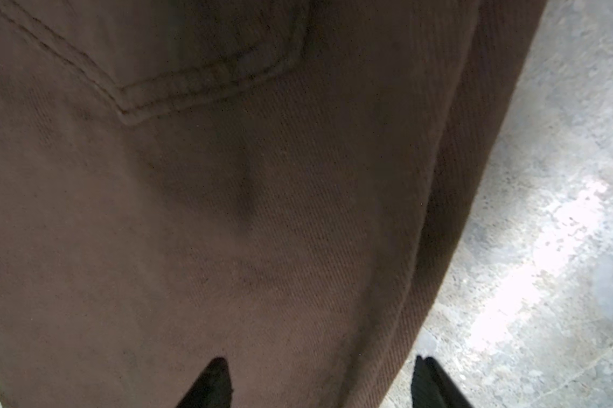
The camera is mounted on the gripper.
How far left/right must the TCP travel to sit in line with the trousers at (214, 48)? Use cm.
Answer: Left by 2.7cm
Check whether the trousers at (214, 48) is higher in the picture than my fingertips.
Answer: Yes
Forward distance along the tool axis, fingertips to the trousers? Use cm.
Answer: 4.0cm
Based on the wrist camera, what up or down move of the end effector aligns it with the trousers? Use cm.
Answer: Up by 7.1cm
